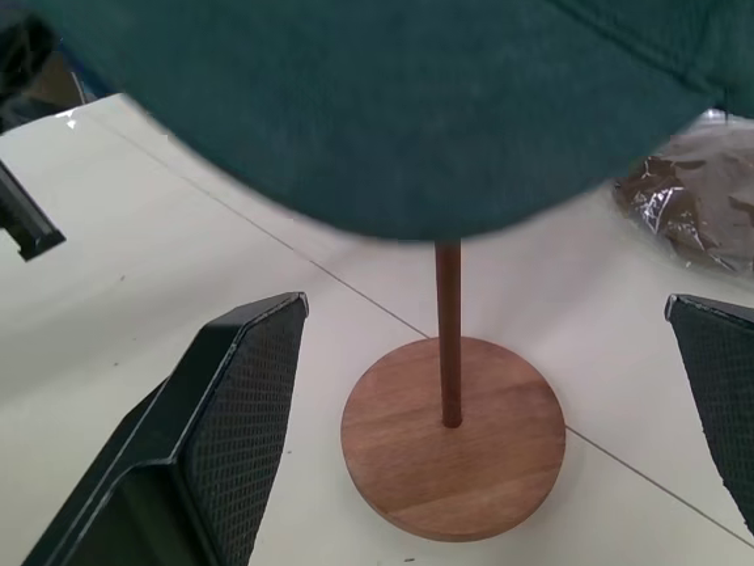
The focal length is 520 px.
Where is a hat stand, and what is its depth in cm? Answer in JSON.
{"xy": [461, 471], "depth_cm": 31.2}
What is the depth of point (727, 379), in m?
0.084
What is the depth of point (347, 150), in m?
0.088
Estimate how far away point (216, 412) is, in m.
0.064
